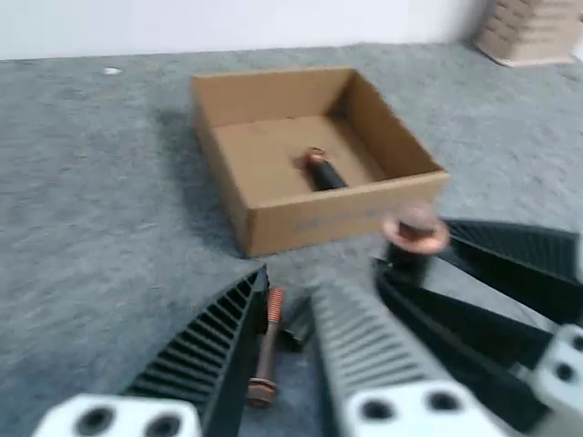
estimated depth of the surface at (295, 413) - 22.1 cm
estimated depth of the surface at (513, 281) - 14.6 cm
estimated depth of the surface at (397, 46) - 57.2 cm
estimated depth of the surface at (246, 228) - 25.8 cm
